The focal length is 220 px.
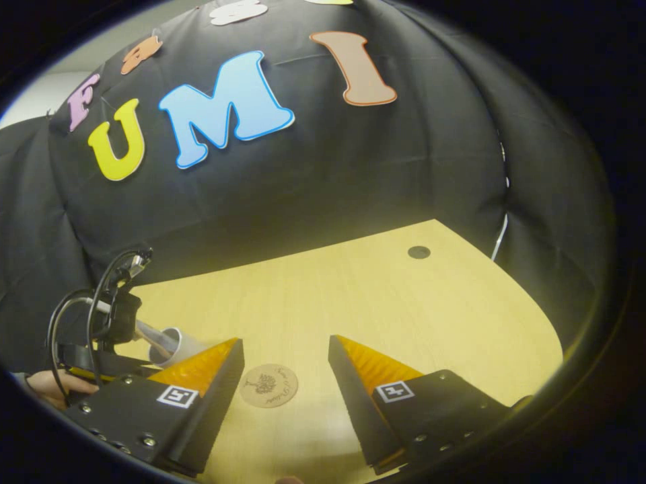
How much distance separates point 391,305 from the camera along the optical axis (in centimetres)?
33.1

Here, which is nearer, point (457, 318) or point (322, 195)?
point (457, 318)

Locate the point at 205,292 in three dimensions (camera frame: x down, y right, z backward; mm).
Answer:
(151, -302, -490)

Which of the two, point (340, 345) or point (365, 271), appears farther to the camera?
point (365, 271)

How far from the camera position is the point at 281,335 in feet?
1.026

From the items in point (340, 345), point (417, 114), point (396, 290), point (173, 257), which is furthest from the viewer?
point (173, 257)

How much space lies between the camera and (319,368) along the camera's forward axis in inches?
9.56

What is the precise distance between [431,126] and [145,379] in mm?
669

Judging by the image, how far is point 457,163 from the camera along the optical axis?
469 millimetres

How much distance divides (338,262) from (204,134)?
50.5cm

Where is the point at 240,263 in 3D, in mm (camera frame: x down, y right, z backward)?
(72, -246, -614)

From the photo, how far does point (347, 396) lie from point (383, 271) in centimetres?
35.2

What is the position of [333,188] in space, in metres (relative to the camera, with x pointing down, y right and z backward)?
(-0.148, 0.029, -0.518)

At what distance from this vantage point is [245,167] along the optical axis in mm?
479

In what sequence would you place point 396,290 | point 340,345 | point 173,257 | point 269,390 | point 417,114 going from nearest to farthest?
point 340,345 → point 269,390 → point 396,290 → point 417,114 → point 173,257

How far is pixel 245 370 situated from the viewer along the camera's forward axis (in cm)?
24.7

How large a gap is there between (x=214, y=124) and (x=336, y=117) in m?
0.300

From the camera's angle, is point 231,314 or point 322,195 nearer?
point 231,314

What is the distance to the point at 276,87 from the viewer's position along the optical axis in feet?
1.217

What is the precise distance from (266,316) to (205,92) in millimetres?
636

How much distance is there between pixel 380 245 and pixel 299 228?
0.701ft

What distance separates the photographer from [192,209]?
1.734 feet

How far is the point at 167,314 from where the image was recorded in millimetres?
421
